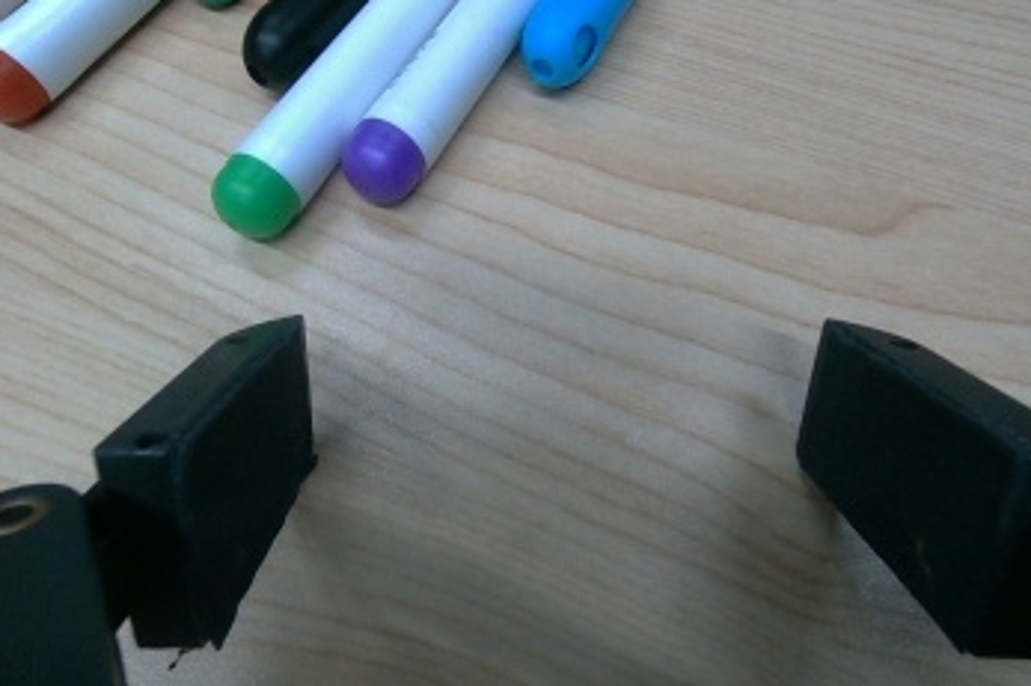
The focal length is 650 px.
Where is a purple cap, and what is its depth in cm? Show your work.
Location: (384, 164)
Opposite edges: (346, 146), (418, 182)
Span in the image = √((418 - 346)² + (182 - 146)²) = 80 px
Physical span ≈ 1.4 cm
Distance from the camera = focal length · physical span / span in the image = 650 · 1.4 / 80 = 11.4 cm
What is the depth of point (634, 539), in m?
0.098
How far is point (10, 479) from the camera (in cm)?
10.3
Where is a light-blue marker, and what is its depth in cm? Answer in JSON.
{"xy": [583, 7], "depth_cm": 13.0}
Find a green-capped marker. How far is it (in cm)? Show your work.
Location: (259, 203)
Opposite edges: (223, 169), (284, 230)
Span in the image = √((284 - 223)² + (230 - 169)²) = 86 px
Physical span ≈ 1.4 cm
Distance from the camera = focal length · physical span / span in the image = 650 · 1.4 / 86 = 10.6 cm
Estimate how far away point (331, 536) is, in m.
0.098
